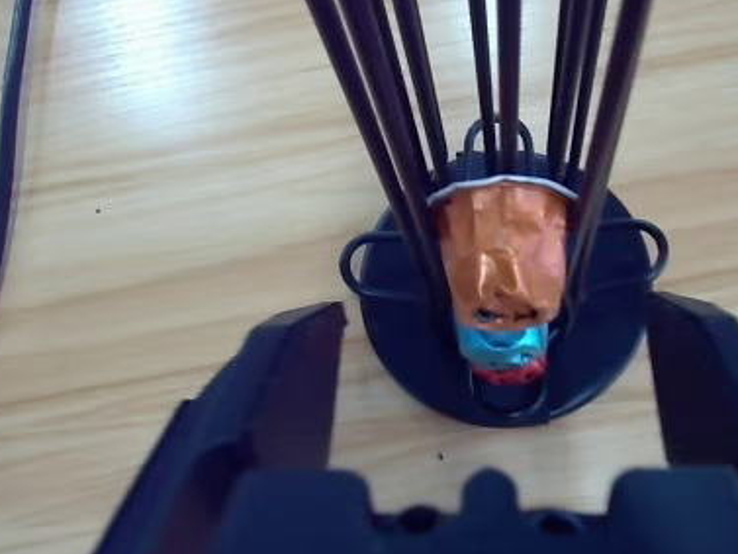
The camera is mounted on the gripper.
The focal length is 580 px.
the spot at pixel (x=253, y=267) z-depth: 24.9 centimetres
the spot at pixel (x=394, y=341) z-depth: 21.7 centimetres
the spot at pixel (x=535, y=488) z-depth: 19.1 centimetres
